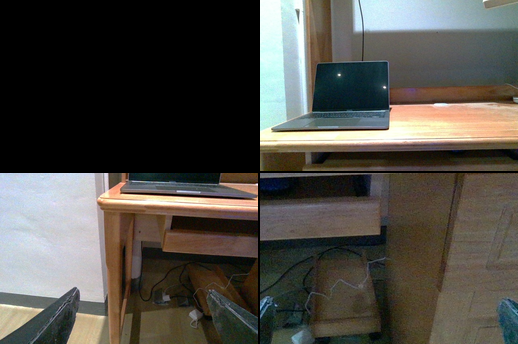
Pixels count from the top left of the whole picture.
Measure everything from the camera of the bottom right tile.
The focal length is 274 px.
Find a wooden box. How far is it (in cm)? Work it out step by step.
Location: (344, 294)
Endpoints: (311, 298), (374, 294)
Apparent size = sqrt((374 - 311)^2 + (298 - 294)^2) = 63 px
Real size: about 24.8 cm
Depth = focal length * real size / apparent size = 274 * 24.8 / 63 = 107.9 cm
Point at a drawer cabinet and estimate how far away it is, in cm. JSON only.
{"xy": [505, 284], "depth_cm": 42.5}
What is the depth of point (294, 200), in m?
0.333
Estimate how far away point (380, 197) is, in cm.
34.7
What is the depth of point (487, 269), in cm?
40.8
